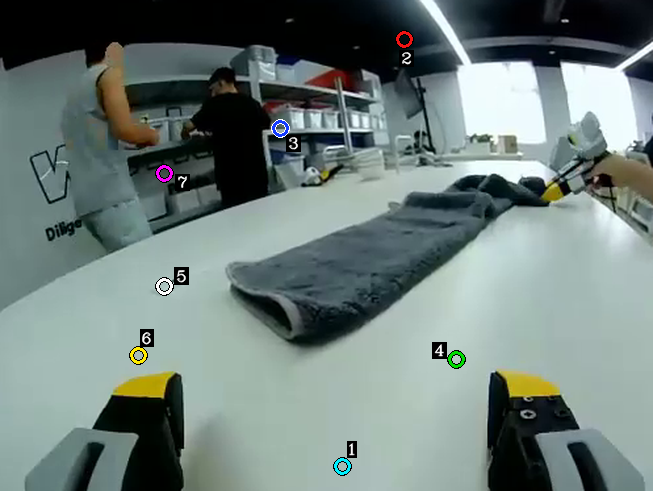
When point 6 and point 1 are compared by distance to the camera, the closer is point 1.
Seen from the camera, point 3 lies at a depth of two hundred ninety centimetres.
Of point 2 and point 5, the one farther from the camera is point 2.
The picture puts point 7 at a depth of two hundred twenty-seven centimetres.
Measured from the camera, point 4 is thirteen centimetres away.
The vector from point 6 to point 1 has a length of nineteen centimetres.
